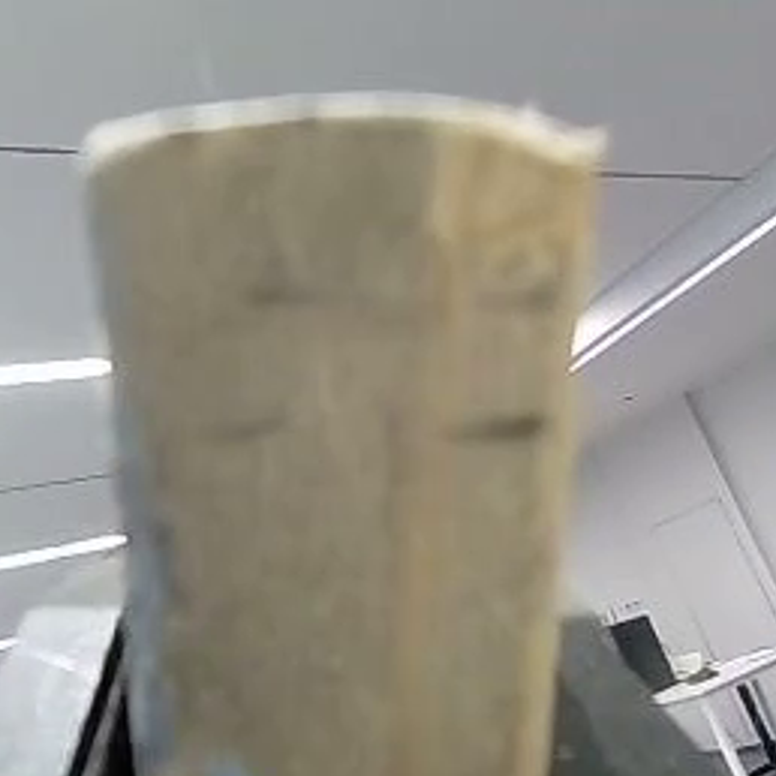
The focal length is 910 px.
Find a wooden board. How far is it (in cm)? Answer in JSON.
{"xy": [341, 281], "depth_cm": 5.5}
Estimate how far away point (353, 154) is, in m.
0.053
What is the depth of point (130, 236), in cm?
5.6
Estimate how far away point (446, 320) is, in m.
0.056
